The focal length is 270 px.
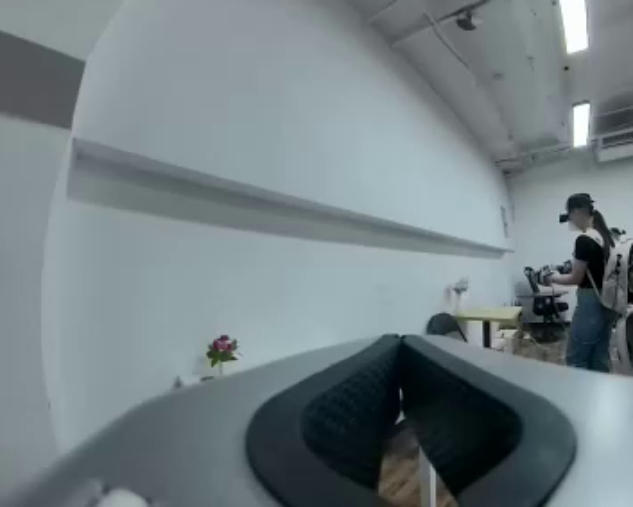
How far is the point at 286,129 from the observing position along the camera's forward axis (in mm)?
1176

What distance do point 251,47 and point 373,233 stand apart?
4.247ft

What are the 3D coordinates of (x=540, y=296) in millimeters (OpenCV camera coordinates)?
(3663, 899, 3564)

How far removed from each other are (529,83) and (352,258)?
120.49 inches

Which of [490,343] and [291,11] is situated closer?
[291,11]

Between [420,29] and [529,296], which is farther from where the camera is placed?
[529,296]

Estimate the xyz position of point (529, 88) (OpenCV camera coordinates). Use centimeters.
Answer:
(251.4, -199.6, 219.6)

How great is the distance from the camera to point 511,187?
4304mm

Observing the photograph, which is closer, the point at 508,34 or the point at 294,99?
the point at 294,99

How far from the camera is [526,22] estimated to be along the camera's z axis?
1.39 m

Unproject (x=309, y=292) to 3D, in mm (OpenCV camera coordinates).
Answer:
(-39, 201, 1423)

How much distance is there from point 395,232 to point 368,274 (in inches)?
17.61

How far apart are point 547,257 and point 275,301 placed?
5.02 meters

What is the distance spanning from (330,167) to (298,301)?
692mm

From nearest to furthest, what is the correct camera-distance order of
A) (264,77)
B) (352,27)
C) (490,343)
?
(264,77), (352,27), (490,343)

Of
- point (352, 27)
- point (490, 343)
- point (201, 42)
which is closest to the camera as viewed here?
point (201, 42)

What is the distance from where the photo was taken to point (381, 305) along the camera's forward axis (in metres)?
1.78

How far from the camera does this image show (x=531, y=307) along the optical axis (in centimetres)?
379.8

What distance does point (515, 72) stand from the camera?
6.635ft

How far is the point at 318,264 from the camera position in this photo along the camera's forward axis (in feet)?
4.83

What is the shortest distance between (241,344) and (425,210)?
5.126ft

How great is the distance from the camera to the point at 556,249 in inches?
144.95

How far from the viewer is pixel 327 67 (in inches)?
53.23
